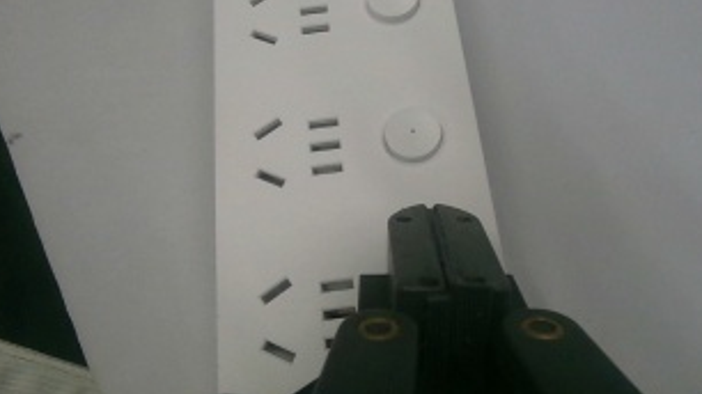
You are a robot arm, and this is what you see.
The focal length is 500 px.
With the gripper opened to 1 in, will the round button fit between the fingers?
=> Yes.
